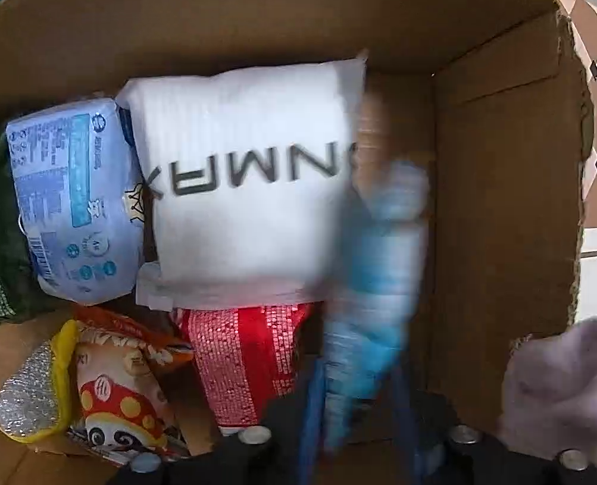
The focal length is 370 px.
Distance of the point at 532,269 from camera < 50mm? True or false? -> False.
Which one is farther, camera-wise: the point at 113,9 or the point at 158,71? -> The point at 158,71.
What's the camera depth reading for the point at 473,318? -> 167mm.
